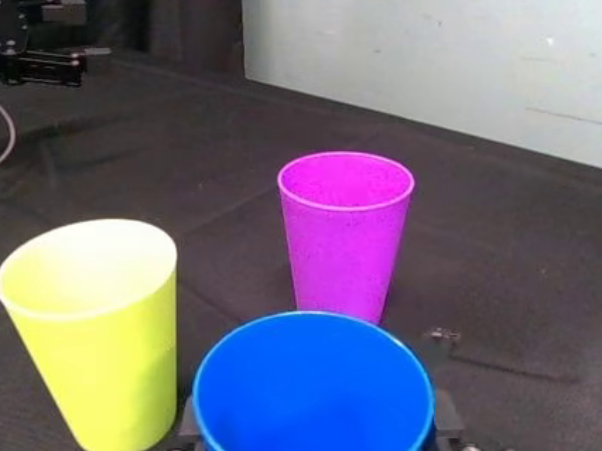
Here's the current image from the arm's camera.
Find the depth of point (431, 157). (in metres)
About 0.489 metres
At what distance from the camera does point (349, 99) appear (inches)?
About 37.4 inches
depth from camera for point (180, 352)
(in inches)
About 10.9 inches
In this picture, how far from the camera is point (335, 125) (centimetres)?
About 55.9 centimetres
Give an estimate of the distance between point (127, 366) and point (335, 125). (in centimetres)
About 40.8 centimetres
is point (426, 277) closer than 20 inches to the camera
Yes
